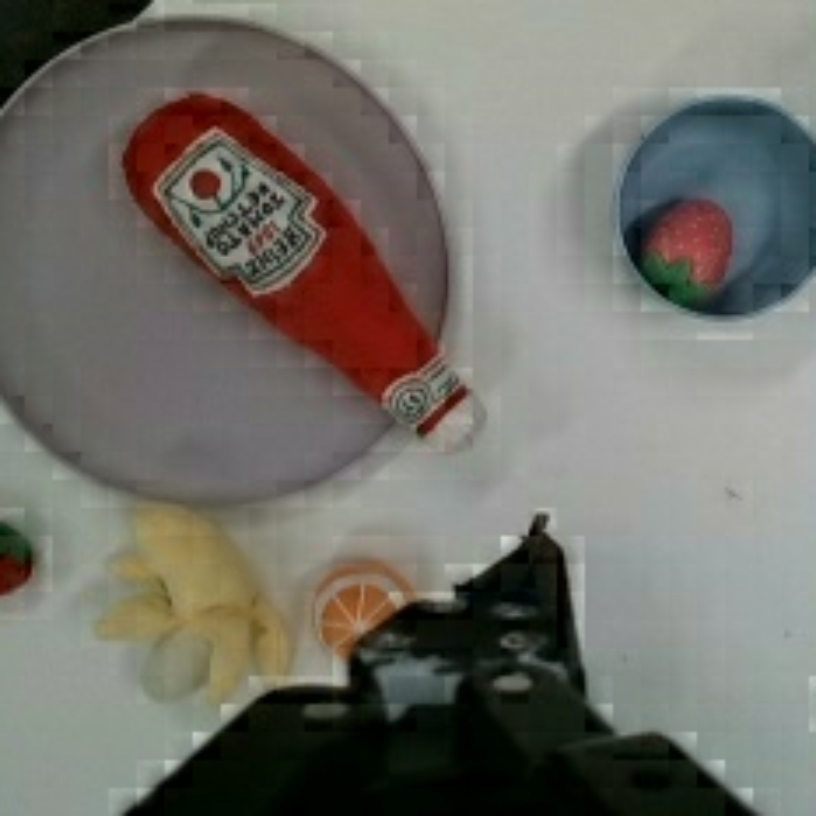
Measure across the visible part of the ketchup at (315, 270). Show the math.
True span ~ 6.2 cm
Edge pixels: (269, 321), (357, 226)
Span in the image = sqrt((357 - 269)**2 + (321 - 226)**2) = 129 px
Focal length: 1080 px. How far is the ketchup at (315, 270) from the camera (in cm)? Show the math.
Depth = focal length * true span / span in the image = 1080 * 6.2 / 129 = 51.9 cm
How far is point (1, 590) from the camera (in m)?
0.55
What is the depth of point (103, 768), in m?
0.55
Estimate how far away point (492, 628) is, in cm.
12.5
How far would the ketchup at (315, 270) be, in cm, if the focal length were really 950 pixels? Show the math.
Depth = focal length * true span / span in the image = 950 * 6.2 / 129 = 45.7 cm
